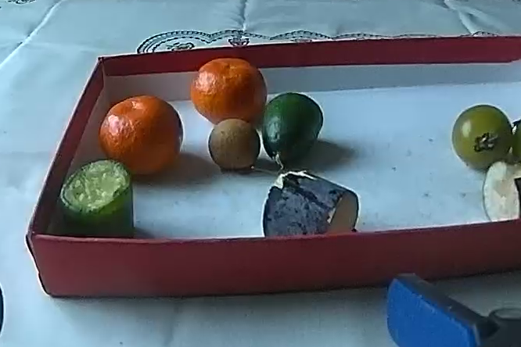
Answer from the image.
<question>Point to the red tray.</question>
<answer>x=353, y=263</answer>
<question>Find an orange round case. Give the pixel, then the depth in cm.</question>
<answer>I don't see an orange round case.</answer>
